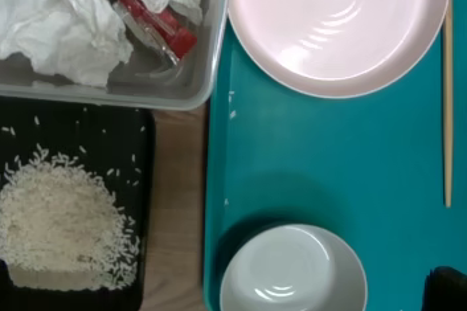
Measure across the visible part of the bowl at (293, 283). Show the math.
True size ≈ 12.5 cm
Opposite edges: (220, 295), (367, 295)
Size in the image = 367 - 220 = 147 px
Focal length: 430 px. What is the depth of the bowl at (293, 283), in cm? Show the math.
Distance from the camera = focal length · true size / size in the image = 430 · 12.5 / 147 = 36.6 cm
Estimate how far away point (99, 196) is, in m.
0.372
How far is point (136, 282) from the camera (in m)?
0.384
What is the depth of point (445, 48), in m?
0.377
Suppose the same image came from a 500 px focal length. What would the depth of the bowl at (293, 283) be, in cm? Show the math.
Distance from the camera = focal length · true size / size in the image = 500 · 12.5 / 147 = 42.5 cm
